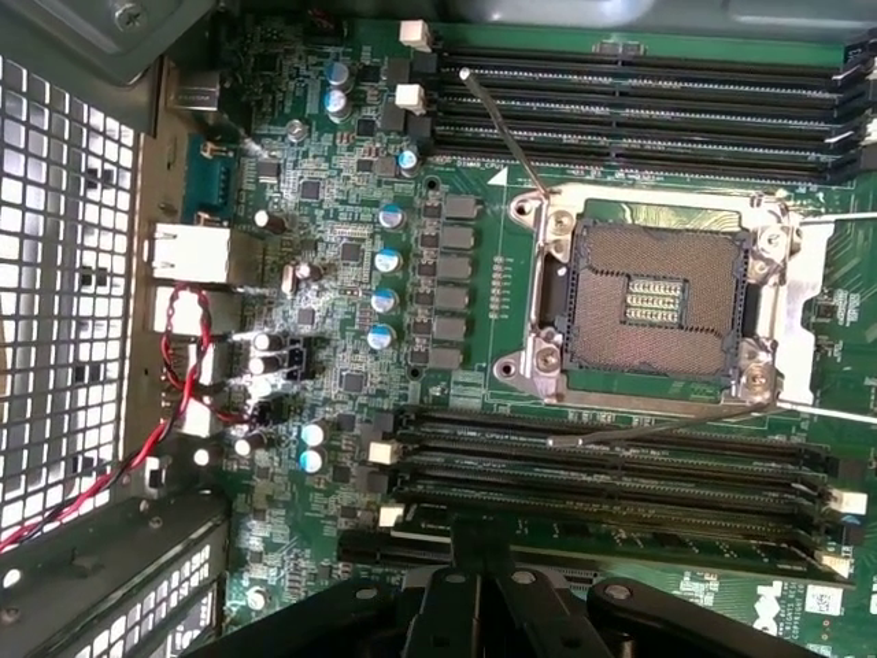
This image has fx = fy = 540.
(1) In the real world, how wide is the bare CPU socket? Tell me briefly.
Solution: It's about 59 millimetres across.
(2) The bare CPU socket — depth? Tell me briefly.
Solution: Somewhere near 184 millimetres.
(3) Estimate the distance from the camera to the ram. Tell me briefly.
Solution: The depth is 181 millimetres.
